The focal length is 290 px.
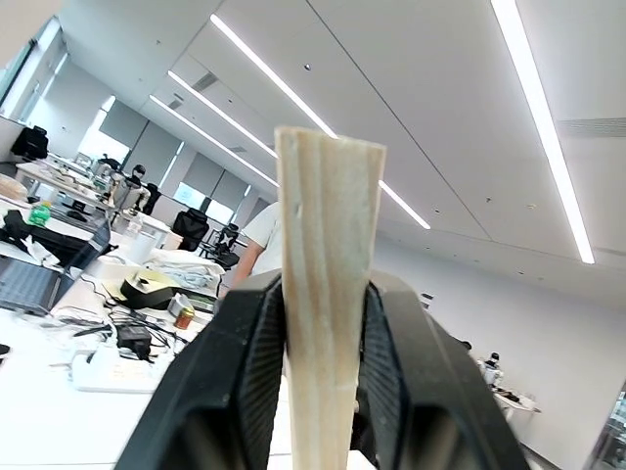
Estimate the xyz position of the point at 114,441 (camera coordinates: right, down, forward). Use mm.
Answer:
(-342, 308, 493)

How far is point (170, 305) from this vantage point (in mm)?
1147

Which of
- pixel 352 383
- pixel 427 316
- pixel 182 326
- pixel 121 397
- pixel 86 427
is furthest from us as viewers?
pixel 182 326

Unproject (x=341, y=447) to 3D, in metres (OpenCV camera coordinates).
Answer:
(0.008, 0.066, 0.103)

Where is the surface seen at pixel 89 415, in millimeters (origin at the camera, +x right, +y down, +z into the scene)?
(-404, 278, 518)

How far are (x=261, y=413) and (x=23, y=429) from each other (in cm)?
60.1

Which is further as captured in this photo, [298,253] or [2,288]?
[2,288]

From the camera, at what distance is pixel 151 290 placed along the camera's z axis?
108.8 cm

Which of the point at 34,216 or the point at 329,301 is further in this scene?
the point at 34,216

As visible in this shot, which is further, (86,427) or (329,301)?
(86,427)

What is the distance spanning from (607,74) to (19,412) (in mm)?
2789

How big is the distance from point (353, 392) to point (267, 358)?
0.038 metres

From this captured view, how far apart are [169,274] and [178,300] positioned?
0.441 m

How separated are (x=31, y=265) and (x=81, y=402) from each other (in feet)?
2.075

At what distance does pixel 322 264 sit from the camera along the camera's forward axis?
8.0cm

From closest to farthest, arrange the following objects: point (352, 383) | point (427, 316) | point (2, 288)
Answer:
point (427, 316) < point (352, 383) < point (2, 288)

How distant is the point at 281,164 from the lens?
0.075 meters

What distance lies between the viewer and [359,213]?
0.077 metres

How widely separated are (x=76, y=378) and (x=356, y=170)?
73.4cm

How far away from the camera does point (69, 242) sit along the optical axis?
3.415ft

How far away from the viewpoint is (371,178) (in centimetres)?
7.5

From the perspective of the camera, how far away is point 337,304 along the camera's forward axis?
0.083 metres

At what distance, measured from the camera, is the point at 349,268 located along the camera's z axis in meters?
0.081
